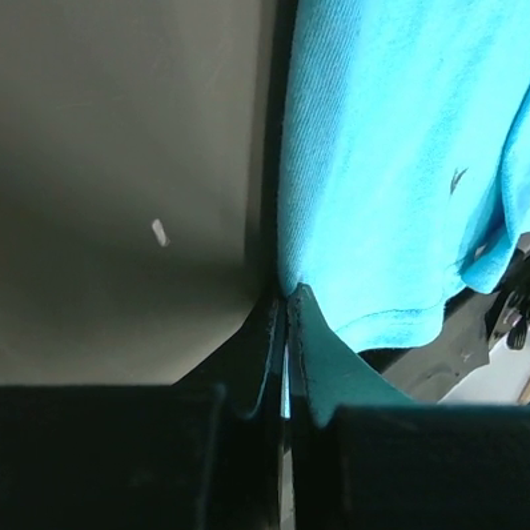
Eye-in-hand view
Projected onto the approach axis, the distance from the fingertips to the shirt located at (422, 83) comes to 34 millimetres.
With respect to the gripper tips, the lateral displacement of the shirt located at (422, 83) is 35 millimetres right.
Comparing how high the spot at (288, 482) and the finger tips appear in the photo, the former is lower.
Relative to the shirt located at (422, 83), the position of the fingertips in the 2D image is lower.
